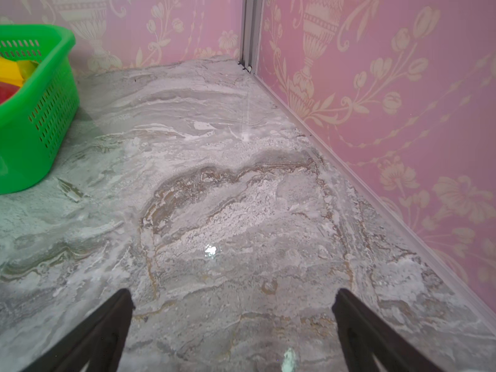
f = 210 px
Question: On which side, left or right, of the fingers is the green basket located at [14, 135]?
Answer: left

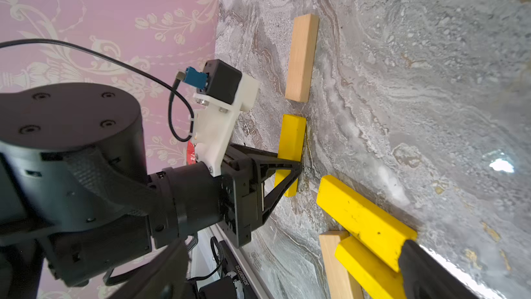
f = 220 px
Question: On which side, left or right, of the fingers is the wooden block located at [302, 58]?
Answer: right

